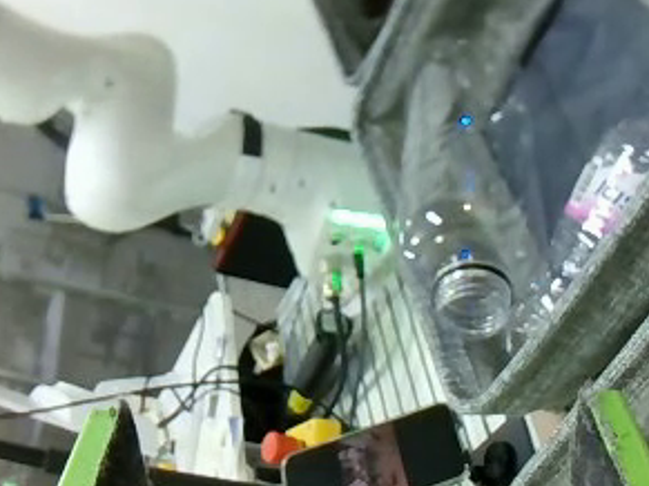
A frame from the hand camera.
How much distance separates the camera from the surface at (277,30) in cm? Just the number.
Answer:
161.4
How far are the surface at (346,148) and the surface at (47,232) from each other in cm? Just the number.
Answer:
310.5
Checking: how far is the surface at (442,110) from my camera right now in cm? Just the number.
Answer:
51.6
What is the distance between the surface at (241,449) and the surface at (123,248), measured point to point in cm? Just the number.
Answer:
307.4
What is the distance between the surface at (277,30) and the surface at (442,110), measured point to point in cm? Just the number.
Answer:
116.4
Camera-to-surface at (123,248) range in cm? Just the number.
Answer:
400.1
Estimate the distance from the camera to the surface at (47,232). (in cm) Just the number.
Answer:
379.7
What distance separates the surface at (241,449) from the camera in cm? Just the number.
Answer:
107.0
